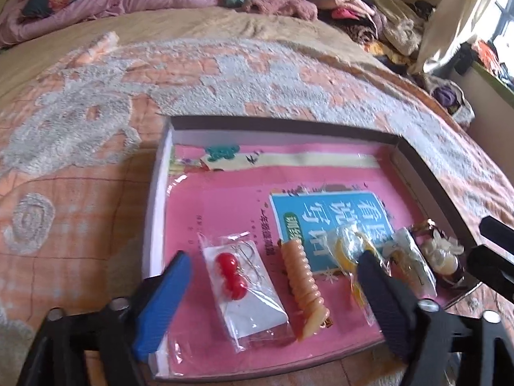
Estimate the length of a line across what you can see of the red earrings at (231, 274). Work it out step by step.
Real size ≈ 3.2 cm
Edge pixels: (223, 252), (241, 299)
Size in pixels = √((241 − 223)² + (299 − 252)²) = 50 px
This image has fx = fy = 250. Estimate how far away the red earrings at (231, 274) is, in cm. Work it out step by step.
Depth = focal length × real size / size in pixels = 250 × 3.2 / 50 = 16.0 cm
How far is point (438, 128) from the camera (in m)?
0.46
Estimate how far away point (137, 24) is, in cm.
64.9
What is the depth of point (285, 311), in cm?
15.7
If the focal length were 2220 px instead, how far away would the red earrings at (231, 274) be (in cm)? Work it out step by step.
Depth = focal length × real size / size in pixels = 2220 × 3.2 / 50 = 142.1 cm
